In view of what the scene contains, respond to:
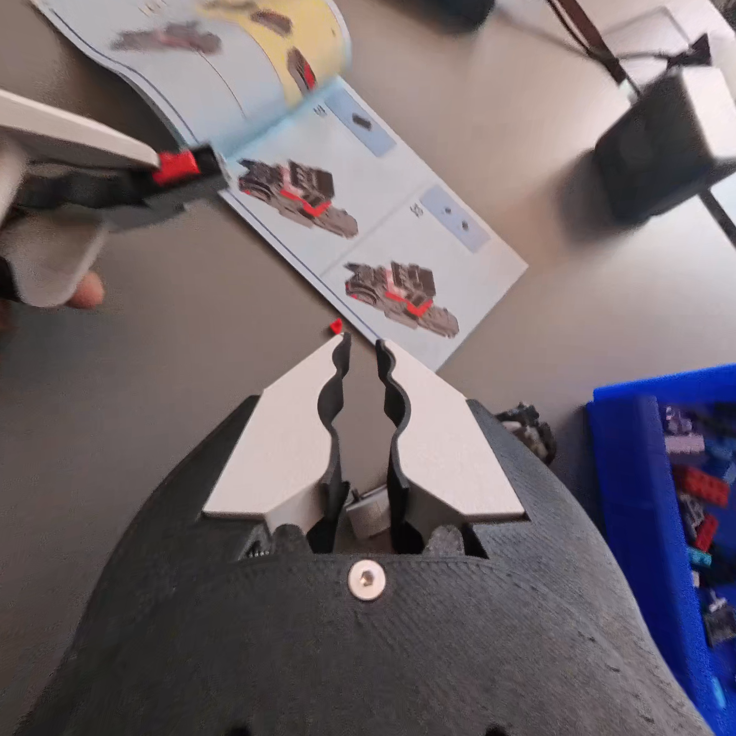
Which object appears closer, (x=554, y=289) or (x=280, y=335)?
(x=280, y=335)

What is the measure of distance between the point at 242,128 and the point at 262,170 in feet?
0.075

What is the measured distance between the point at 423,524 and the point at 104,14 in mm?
345

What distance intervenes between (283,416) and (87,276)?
0.124 meters

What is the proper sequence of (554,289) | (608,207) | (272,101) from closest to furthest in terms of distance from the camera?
(272,101) < (554,289) < (608,207)

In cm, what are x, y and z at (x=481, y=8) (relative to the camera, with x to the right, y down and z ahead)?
(8.9, -28.1, 24.1)

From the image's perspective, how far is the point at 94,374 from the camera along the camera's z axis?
0.167 m

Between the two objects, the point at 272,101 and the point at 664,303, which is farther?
the point at 664,303

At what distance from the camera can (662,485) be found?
0.157 m

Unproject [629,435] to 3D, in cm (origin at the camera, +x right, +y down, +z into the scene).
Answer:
(14.3, 3.7, 16.9)

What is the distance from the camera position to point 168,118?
161mm

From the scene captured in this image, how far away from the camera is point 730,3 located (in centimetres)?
148.2

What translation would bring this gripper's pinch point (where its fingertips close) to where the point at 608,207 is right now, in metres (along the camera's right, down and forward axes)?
(0.195, -0.115, 0.095)

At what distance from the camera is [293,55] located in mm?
181

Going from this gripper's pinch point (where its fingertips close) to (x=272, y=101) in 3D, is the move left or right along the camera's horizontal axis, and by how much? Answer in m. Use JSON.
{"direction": "left", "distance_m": 0.056}

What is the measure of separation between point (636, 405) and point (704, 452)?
4.75 inches

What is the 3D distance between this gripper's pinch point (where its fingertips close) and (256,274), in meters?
0.089

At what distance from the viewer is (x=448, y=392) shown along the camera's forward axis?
100mm

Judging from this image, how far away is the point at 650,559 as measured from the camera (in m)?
0.158

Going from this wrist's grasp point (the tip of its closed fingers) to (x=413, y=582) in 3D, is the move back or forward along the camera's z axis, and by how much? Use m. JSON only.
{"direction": "back", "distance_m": 0.102}

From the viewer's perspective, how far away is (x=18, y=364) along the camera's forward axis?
16.2 cm

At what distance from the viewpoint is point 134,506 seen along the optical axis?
0.527ft

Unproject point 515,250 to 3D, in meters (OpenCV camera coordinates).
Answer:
(0.108, -0.086, 0.226)

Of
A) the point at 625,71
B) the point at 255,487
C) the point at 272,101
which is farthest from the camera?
the point at 625,71

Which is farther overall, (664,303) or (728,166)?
(664,303)

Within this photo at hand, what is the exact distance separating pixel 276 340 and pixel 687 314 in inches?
12.37

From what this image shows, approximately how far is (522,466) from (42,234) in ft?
0.660
